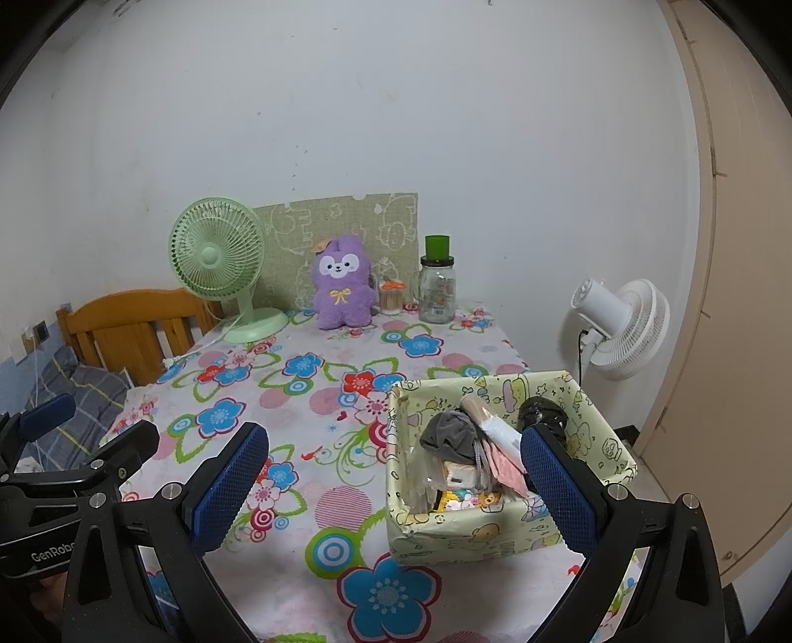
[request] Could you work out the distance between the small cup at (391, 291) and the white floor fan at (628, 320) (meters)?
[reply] The distance is about 0.609 m.
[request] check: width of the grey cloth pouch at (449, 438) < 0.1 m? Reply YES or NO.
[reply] YES
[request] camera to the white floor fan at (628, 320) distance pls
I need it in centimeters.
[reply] It's roughly 60.5 cm from the lens.
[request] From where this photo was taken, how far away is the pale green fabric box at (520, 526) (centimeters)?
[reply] That's 16.6 cm.
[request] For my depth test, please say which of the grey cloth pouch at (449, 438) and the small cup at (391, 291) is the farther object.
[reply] The small cup is further.
